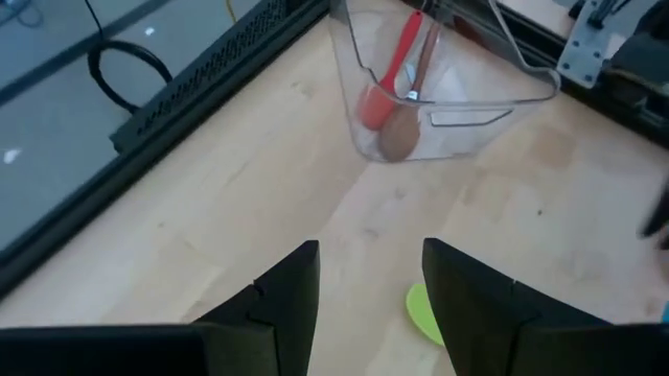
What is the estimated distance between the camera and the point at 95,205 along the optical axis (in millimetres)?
278

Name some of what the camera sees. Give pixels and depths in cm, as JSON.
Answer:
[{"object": "brown spoon", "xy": [398, 132], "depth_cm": 32.6}]

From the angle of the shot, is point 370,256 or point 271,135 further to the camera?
point 271,135

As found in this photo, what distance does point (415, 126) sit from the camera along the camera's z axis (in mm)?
306

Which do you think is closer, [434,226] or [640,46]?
[434,226]

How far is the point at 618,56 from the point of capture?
0.39 metres

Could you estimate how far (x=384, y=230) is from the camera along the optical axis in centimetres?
31.8

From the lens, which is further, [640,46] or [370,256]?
[640,46]

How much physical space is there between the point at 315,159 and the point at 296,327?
272mm

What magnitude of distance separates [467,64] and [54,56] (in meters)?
1.64

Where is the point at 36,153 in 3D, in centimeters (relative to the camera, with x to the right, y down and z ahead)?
(-105.1, -13.4, 116.9)

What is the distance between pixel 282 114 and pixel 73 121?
1.29 m

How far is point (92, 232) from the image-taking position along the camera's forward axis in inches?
10.91

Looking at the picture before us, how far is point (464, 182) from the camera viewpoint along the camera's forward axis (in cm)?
35.3

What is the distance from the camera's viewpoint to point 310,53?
0.40 metres

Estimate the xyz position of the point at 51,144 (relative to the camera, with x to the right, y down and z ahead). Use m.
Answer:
(-1.014, -0.166, 1.189)

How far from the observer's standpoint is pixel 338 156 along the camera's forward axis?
13.54 inches

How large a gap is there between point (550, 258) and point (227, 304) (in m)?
0.35
